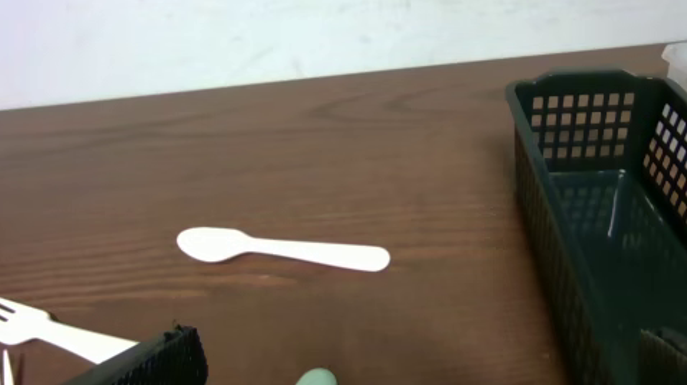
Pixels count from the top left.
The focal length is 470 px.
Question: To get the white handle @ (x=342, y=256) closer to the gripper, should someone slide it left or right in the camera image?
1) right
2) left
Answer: 1

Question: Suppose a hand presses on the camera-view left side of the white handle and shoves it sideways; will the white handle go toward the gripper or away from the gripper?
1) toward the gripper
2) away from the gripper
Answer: 1

